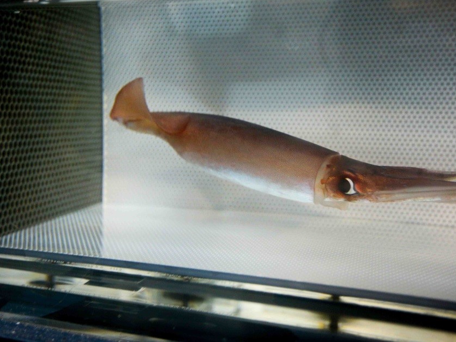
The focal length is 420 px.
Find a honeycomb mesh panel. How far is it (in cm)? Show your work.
Pixel: (35, 114)
Opposite edges: (26, 226), (40, 9)
Size in pixels = √((40 - 26)² + (226 - 9)²) = 217 px
True size ≈ 18.6 cm
Depth = focal length × true size / size in pixels = 420 × 18.6 / 217 = 36.0 cm
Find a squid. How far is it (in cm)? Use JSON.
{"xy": [287, 159], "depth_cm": 24.5}
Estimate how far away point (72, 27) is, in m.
0.370
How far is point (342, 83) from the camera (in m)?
0.326
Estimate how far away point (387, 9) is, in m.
0.315
